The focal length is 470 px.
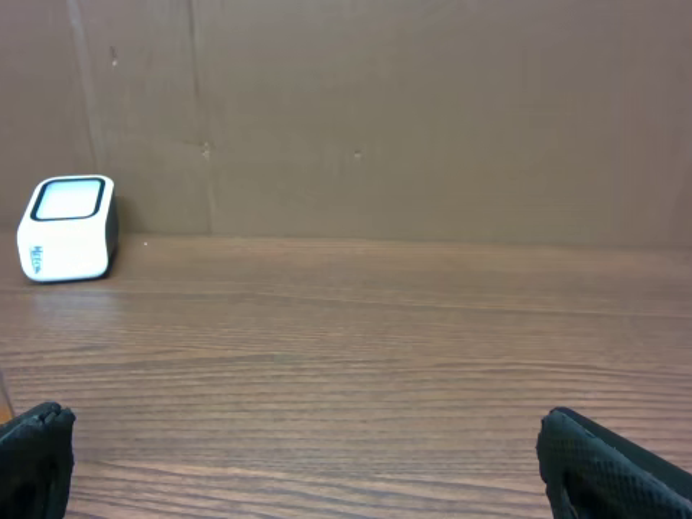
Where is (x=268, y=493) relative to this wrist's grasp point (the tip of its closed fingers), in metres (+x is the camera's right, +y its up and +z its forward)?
(-0.041, -0.108, 0.187)

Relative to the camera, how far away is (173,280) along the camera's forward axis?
0.514 meters

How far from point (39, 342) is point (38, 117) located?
0.325 m

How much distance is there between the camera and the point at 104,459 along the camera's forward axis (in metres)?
0.296

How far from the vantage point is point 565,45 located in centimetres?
52.9

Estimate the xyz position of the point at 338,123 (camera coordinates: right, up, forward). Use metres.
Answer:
(-0.011, 0.165, 0.568)

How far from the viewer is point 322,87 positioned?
0.550m

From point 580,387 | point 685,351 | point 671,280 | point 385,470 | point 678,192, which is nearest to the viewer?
point 385,470

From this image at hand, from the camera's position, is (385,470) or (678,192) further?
(678,192)

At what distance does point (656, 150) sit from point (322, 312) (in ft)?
1.479

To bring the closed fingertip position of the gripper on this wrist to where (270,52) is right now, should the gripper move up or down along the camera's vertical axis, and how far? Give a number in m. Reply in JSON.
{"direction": "up", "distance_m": 0.273}

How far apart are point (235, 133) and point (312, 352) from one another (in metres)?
0.309

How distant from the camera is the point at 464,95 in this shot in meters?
0.554

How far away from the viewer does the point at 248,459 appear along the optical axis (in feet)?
0.997

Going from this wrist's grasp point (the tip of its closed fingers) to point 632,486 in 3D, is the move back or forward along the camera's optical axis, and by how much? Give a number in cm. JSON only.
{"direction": "back", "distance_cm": 2.2}

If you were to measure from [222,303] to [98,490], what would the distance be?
8.75 inches

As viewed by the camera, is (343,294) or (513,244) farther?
(513,244)

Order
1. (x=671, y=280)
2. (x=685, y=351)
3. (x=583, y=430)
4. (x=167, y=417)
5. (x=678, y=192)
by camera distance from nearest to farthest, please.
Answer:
(x=583, y=430) → (x=167, y=417) → (x=685, y=351) → (x=671, y=280) → (x=678, y=192)

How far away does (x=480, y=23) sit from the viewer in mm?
519

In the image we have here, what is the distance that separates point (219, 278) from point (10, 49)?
0.377 meters

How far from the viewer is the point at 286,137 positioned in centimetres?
57.6

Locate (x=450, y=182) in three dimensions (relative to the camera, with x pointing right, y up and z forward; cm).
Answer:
(13.1, 9.8, 60.1)

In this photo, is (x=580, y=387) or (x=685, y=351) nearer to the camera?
(x=580, y=387)

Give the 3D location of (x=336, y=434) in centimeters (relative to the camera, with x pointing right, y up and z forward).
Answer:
(-0.7, -12.2, 32.6)

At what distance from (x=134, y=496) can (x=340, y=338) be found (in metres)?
0.210

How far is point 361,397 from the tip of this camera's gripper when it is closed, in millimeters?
276

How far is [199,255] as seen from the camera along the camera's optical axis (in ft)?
1.871
